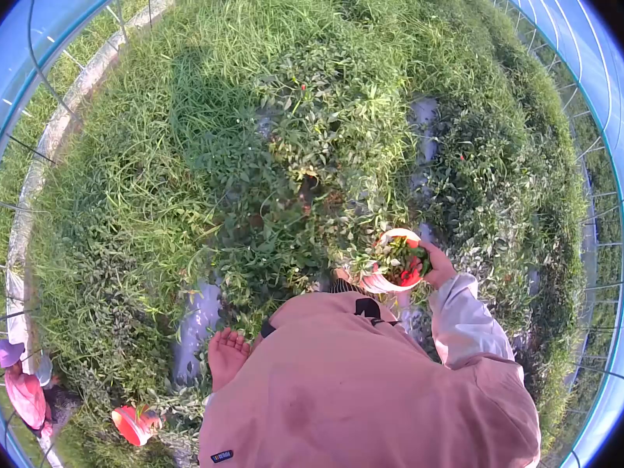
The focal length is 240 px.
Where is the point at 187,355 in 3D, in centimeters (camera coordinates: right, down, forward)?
(-72.9, 72.4, 114.0)

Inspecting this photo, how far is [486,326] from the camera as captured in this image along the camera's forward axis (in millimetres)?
310

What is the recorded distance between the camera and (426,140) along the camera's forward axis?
4.828ft

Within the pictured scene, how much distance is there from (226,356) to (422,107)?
6.932ft

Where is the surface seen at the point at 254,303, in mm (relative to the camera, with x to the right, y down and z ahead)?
(-229, 283, 918)

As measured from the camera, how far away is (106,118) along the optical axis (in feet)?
3.276

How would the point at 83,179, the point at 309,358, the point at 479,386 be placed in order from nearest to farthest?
the point at 479,386
the point at 309,358
the point at 83,179

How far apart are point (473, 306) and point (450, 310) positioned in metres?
0.054

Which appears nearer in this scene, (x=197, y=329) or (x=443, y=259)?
(x=443, y=259)

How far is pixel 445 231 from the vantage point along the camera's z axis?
4.401 ft

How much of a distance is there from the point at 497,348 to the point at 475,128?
1.768 m

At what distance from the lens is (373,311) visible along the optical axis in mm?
407

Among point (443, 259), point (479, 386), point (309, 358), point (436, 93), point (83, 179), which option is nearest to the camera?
point (479, 386)

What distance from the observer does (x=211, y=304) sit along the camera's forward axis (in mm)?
1238

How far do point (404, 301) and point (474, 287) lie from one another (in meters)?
0.968

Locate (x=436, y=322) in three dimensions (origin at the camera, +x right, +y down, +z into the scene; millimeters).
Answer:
(265, 184, 430)

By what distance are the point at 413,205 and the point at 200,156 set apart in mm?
1245

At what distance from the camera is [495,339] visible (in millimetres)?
248

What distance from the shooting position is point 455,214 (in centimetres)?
123.2

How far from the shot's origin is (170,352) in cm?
115.1

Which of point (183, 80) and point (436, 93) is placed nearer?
point (183, 80)

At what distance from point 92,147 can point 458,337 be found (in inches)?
83.60
